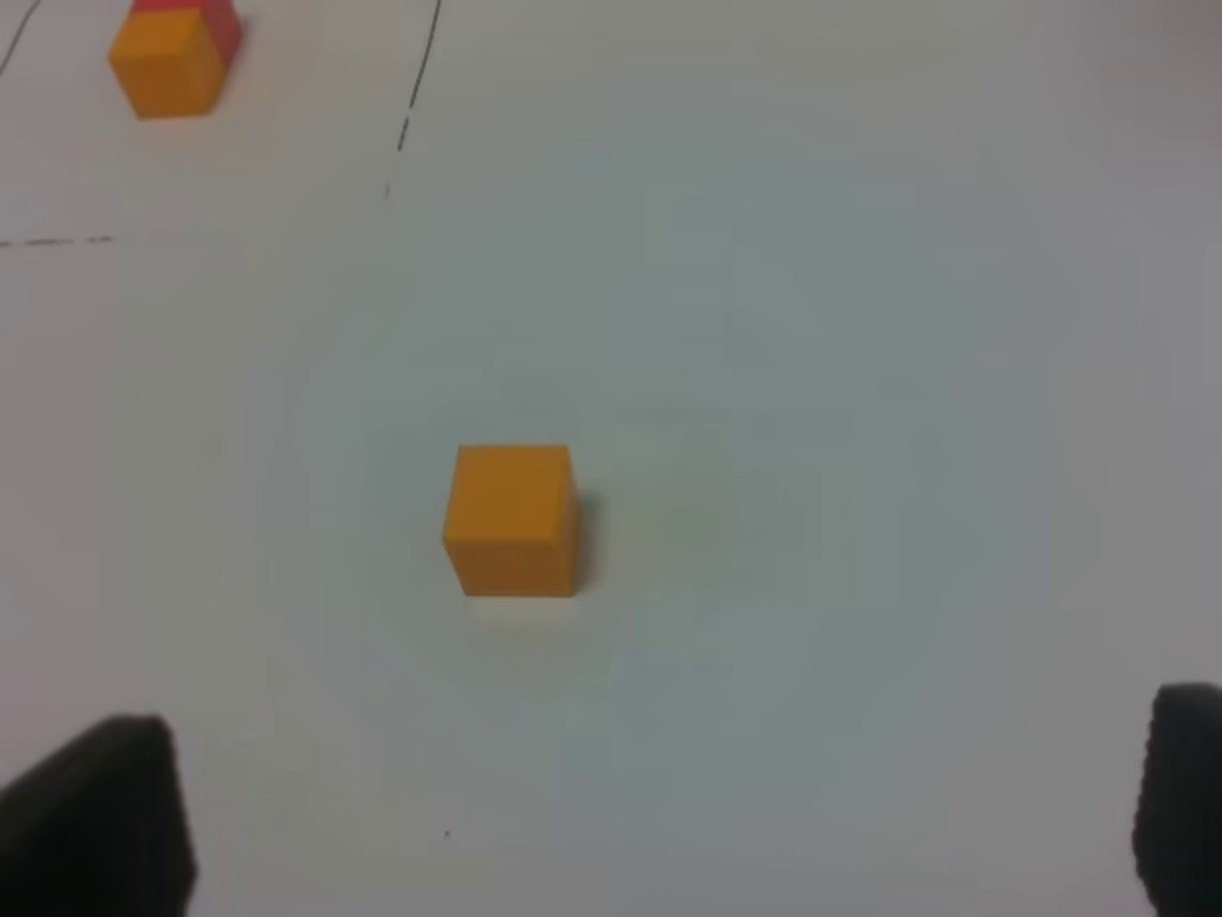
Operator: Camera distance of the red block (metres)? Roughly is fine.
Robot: approx. 0.66 m
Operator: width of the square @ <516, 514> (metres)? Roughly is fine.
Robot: approx. 0.05 m
